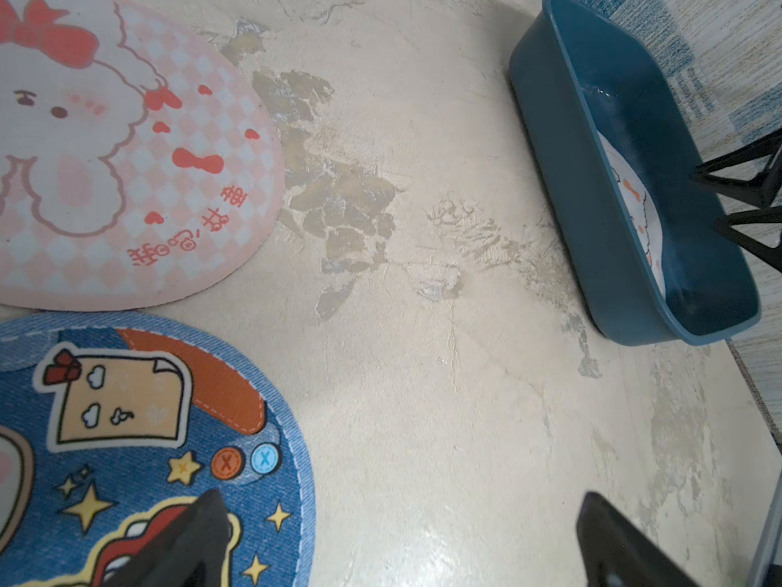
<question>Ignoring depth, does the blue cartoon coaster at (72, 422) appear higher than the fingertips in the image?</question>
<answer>Yes.</answer>
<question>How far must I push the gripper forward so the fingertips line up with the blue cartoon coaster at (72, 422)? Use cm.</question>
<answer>4.9 centimeters.</answer>
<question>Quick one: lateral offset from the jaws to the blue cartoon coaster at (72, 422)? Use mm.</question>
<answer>Left: 134 millimeters.</answer>
